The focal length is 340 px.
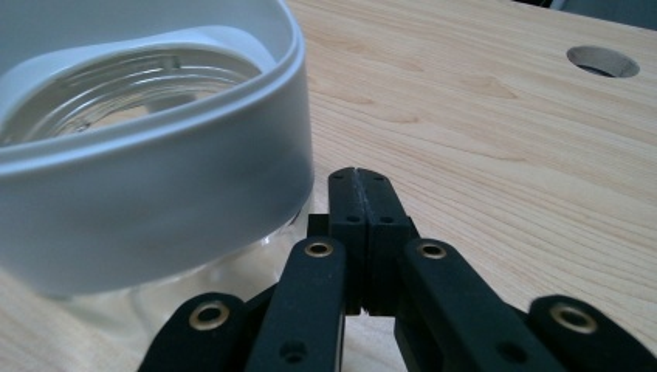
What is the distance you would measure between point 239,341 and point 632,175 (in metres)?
0.234

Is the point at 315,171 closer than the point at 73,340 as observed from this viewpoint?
No

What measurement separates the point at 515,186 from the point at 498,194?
0.013 meters

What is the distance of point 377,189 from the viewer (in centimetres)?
9.8

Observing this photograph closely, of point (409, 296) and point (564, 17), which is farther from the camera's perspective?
point (564, 17)

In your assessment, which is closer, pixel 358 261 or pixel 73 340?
pixel 358 261

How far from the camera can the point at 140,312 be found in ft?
0.433

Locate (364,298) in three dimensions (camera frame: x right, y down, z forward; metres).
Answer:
(0.009, 0.028, 0.084)

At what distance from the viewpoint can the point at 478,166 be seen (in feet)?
0.637

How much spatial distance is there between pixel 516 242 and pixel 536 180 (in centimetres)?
4.8

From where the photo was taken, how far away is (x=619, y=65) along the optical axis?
272 mm

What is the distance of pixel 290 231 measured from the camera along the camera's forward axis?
0.166 meters

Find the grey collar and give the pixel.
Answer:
(155, 186)

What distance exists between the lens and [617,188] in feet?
0.605

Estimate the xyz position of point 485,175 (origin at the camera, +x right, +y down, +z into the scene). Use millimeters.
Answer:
(89, -5, 189)

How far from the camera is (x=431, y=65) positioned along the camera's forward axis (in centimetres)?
26.3

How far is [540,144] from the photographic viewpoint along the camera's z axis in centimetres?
20.6

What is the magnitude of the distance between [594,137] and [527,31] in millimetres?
143
